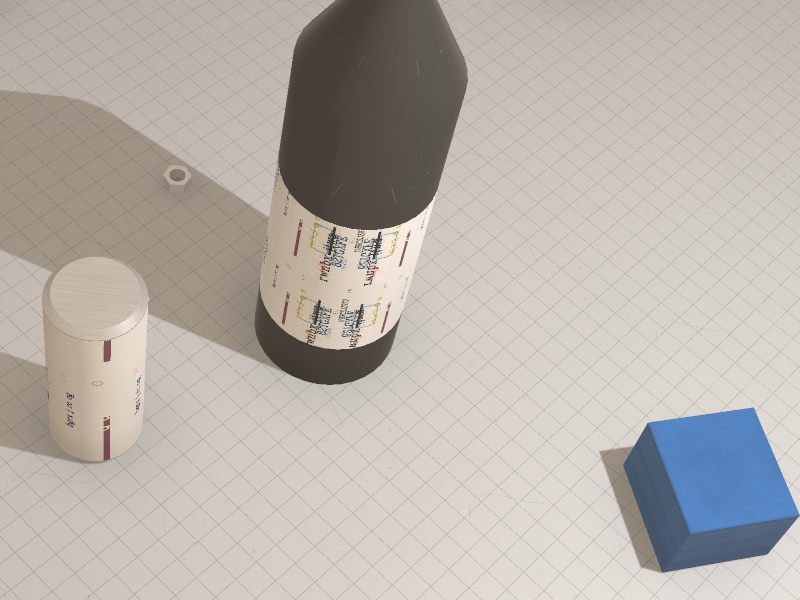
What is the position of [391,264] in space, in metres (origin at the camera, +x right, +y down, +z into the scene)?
(-0.005, -0.019, 0.818)

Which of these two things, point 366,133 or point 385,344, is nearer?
point 366,133

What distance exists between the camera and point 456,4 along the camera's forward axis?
1116 mm

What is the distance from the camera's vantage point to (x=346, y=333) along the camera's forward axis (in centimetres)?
86.3

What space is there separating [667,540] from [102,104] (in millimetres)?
468

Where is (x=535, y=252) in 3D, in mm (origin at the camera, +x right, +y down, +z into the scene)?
(90, -32, 993)

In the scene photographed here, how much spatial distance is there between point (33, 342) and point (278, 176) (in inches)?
7.88

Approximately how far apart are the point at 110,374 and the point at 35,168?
9.50 inches

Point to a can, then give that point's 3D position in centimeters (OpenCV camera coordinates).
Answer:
(95,356), at (-15.4, 2.9, 75.9)

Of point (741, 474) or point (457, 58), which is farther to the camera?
point (741, 474)

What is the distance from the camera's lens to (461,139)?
1040 mm

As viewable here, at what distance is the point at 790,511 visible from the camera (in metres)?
0.847

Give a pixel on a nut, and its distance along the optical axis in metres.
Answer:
[177, 184], 0.966 metres

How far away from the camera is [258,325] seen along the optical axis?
2.984 ft

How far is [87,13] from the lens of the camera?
3.446 feet

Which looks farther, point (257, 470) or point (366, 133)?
point (257, 470)

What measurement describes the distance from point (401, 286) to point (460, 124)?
23.1cm

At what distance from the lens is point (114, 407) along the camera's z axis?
80.5cm

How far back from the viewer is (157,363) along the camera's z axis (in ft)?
2.942
